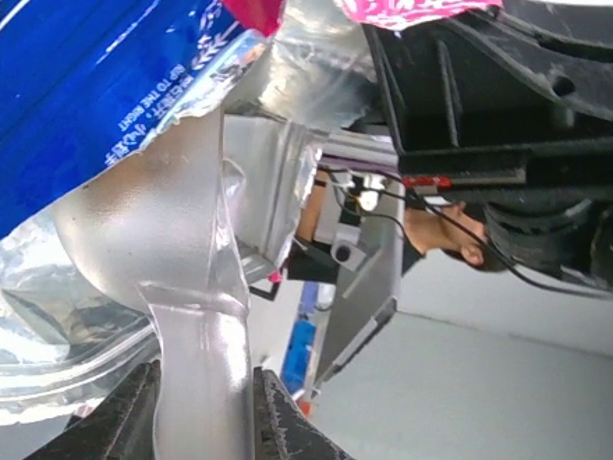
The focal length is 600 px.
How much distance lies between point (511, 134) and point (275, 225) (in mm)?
99

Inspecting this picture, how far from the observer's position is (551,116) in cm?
24.0

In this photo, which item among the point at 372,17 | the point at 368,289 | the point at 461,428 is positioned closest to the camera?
the point at 372,17

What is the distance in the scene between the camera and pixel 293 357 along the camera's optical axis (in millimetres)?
3082

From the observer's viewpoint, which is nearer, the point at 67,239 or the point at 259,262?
the point at 67,239

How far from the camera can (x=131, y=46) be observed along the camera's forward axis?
12.5 cm

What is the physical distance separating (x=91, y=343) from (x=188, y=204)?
0.062 meters

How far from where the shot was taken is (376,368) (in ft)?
11.015

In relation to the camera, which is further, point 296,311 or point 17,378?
point 296,311

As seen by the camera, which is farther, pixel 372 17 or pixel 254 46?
pixel 372 17

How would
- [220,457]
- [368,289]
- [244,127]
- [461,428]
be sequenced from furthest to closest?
[461,428], [368,289], [244,127], [220,457]

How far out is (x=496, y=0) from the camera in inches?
7.98

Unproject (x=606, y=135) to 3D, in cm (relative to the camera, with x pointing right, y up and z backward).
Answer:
(10.9, 3.4, -23.4)

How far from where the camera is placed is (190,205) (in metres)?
0.132

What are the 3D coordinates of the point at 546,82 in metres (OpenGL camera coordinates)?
(0.083, 0.051, -0.223)

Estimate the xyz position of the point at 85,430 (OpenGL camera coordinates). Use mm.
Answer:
(-37, -33, -94)

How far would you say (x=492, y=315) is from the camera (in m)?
3.463

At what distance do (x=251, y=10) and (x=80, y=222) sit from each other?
60mm

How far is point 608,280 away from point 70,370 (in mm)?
251

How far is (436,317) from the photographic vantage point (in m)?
3.579

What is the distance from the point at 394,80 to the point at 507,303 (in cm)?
333.2

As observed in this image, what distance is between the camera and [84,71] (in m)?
0.124

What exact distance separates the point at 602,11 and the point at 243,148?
140mm
